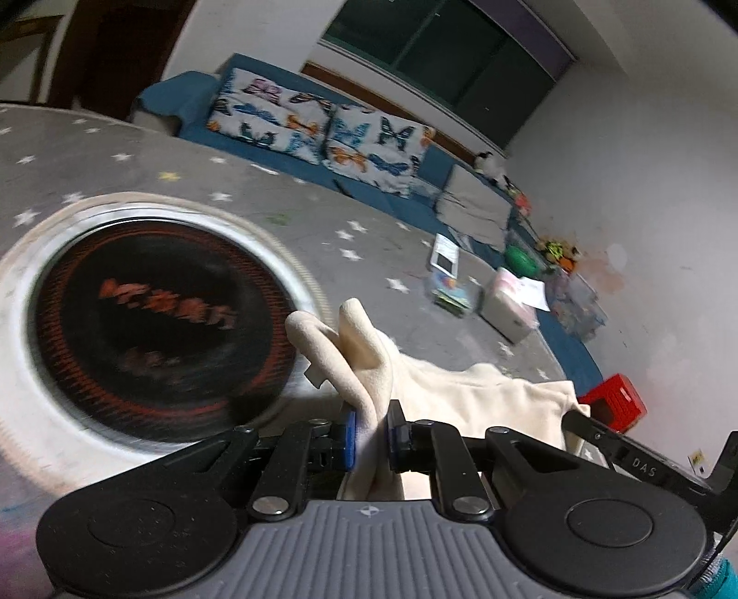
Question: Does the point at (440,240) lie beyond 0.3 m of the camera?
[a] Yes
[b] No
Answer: [a] Yes

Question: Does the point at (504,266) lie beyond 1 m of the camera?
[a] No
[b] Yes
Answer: [b] Yes

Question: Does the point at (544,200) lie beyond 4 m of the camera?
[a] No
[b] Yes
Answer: [a] No

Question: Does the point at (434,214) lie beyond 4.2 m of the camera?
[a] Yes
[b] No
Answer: [b] No

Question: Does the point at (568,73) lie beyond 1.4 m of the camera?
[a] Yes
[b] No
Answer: [a] Yes

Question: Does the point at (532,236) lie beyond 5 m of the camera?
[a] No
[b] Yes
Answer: [a] No

